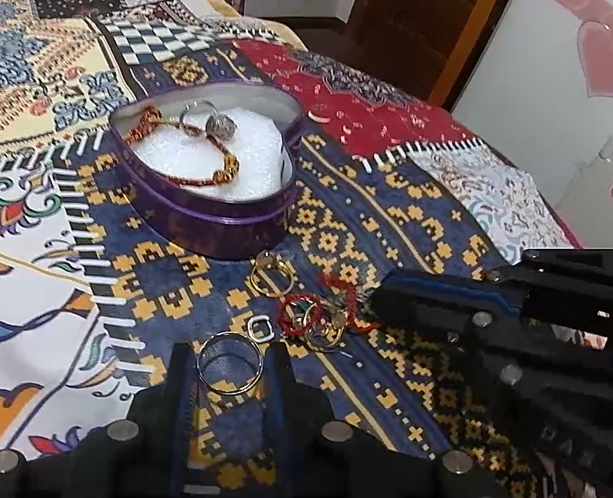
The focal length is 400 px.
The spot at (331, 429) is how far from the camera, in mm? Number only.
79
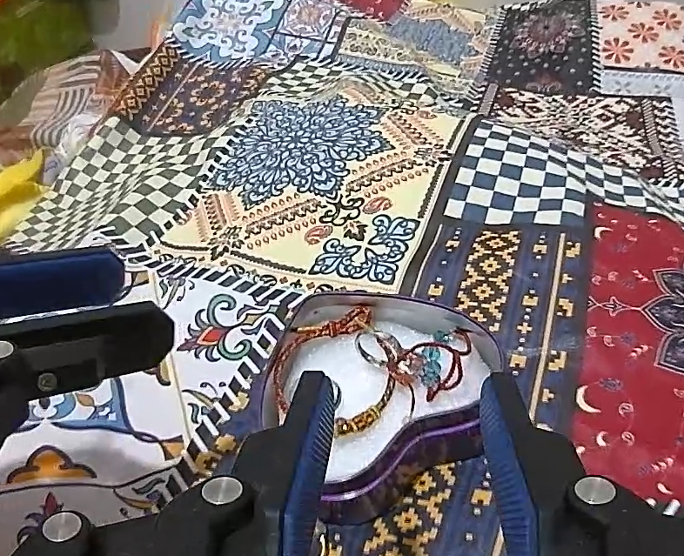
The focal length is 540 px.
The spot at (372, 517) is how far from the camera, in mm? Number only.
194
